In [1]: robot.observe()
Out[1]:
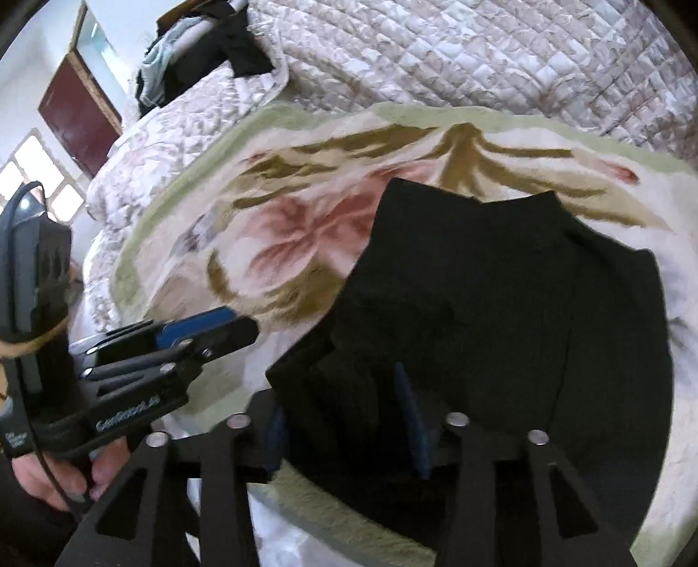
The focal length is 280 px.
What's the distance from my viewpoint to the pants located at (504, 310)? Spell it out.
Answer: one hundred thirty-three millimetres
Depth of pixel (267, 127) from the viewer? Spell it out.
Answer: four hundred nineteen millimetres
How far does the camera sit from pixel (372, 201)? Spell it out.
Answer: two hundred forty-three millimetres
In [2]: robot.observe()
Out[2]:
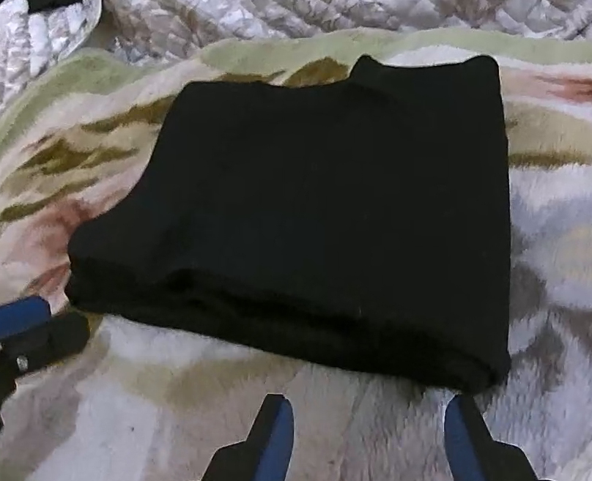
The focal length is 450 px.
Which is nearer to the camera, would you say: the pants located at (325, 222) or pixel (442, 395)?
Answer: pixel (442, 395)
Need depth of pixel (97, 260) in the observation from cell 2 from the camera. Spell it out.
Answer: one hundred ninety-four millimetres
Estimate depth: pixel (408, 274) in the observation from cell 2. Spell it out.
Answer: one hundred forty-seven millimetres
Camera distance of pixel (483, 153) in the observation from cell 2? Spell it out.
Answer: one hundred eighty-four millimetres
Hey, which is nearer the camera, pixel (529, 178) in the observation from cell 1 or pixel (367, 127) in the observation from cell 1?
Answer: pixel (529, 178) in the observation from cell 1
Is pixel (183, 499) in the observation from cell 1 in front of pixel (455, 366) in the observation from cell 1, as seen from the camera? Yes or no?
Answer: yes
